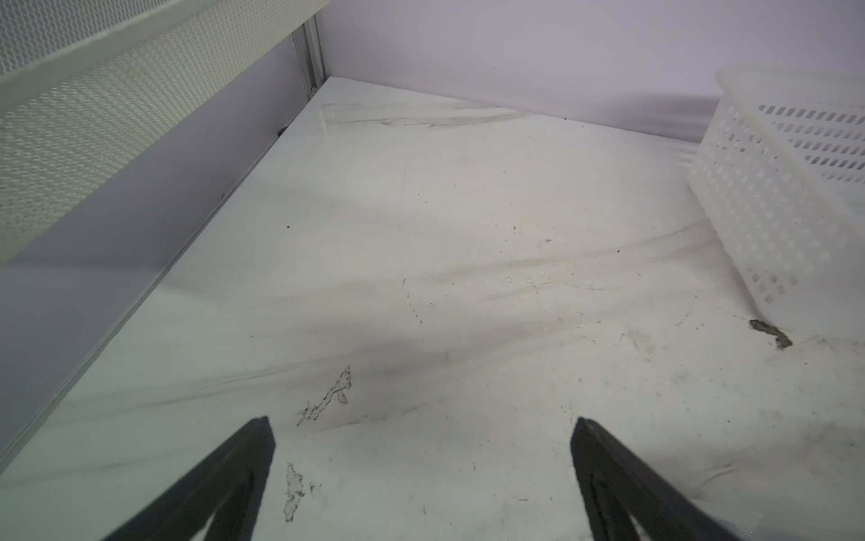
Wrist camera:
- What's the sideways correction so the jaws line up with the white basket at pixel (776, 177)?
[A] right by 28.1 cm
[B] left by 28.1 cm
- [A]
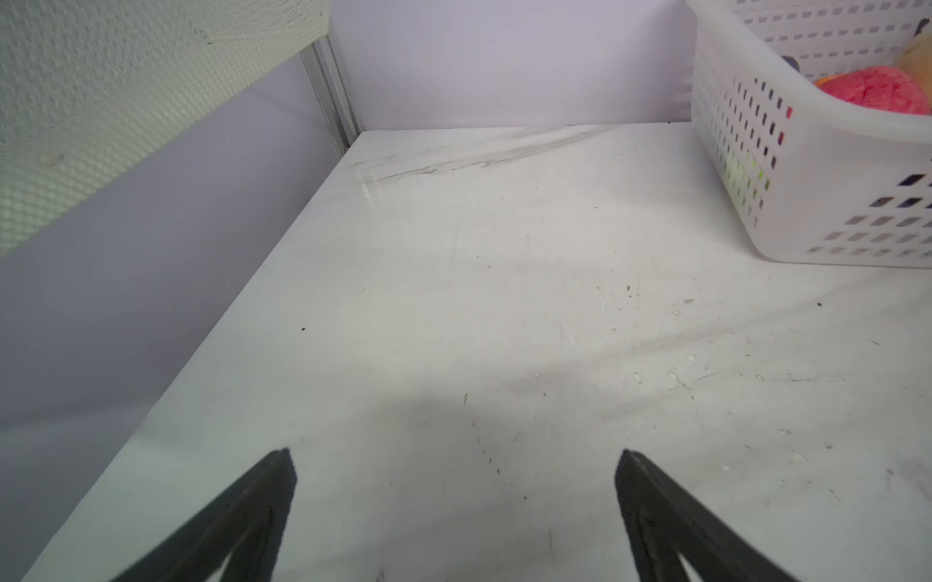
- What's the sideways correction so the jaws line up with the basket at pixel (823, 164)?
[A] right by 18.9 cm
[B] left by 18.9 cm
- [A]
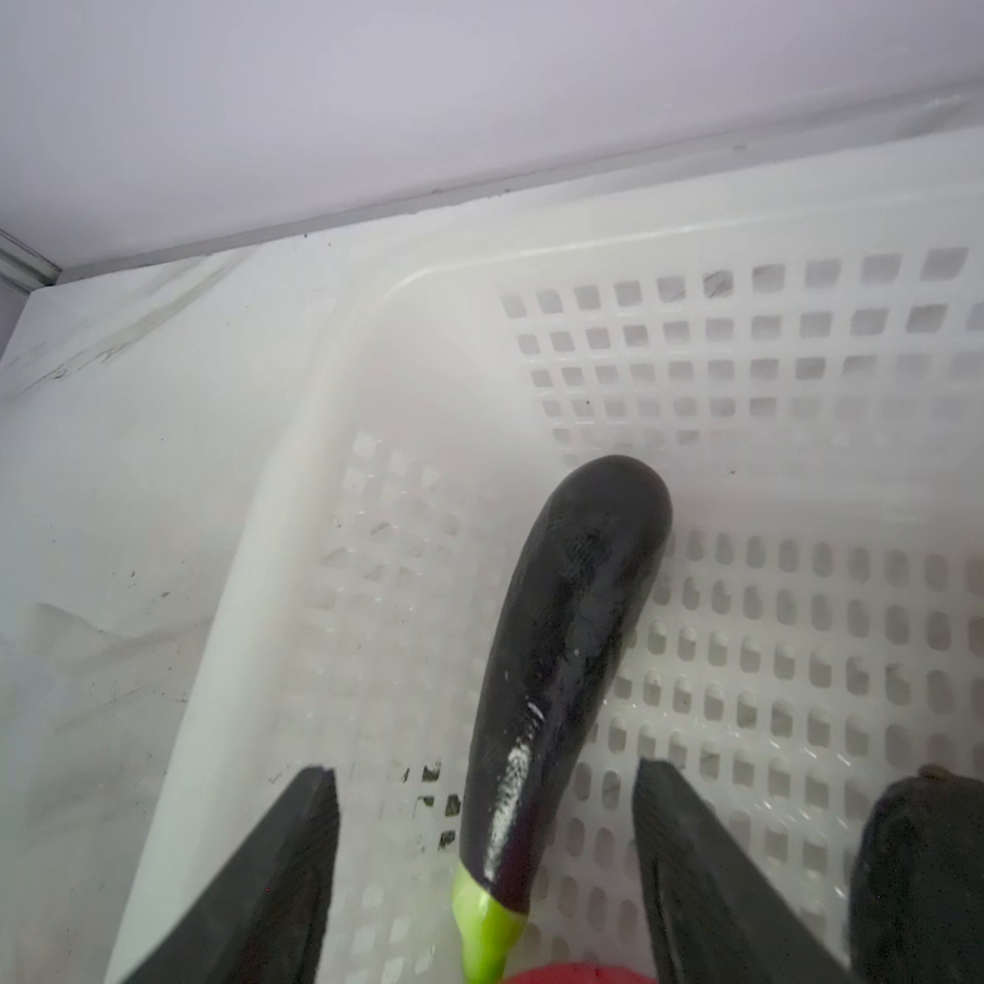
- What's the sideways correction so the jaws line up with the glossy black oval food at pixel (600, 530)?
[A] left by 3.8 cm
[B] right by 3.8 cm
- [B]
